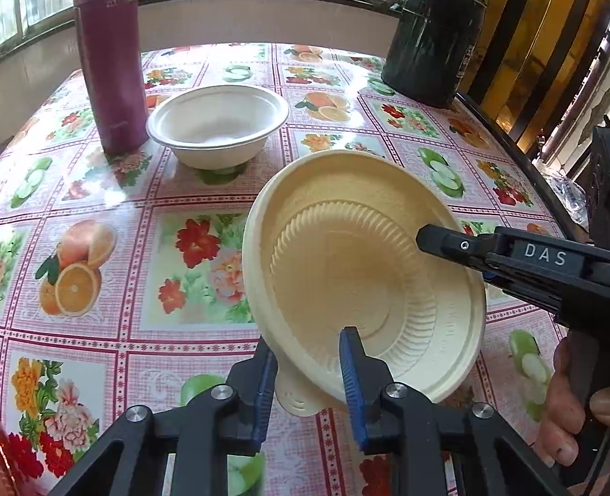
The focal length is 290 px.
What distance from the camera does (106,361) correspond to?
0.141 metres

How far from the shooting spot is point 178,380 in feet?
0.477

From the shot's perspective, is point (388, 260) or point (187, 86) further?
point (187, 86)

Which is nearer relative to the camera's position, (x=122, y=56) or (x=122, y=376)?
(x=122, y=376)

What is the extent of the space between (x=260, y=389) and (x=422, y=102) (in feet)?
1.710

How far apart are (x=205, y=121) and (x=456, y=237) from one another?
10.31 inches

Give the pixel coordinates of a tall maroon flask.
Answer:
[109, 48]

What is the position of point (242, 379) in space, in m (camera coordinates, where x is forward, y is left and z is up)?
(0.083, 0.020, -0.041)

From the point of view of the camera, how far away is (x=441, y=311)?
16.1 centimetres

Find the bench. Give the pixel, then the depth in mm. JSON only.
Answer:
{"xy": [144, 254], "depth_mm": 191}

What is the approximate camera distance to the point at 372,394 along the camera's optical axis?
0.246 ft

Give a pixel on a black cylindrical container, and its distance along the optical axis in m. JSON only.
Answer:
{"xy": [435, 39], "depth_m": 0.349}

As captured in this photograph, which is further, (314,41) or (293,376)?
(314,41)

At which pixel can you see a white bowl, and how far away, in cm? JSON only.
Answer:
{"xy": [219, 123], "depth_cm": 28.0}

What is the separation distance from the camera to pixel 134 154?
0.845 feet

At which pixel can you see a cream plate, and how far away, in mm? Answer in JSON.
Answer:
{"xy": [369, 278], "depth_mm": 176}

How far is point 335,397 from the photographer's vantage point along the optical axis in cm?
9.6

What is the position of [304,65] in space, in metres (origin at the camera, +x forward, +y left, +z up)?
(0.457, 0.001, 0.335)

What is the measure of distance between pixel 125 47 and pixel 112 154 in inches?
4.74

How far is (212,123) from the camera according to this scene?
0.278 meters

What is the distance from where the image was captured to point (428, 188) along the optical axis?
0.172 metres

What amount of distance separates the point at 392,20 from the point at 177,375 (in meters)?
1.428
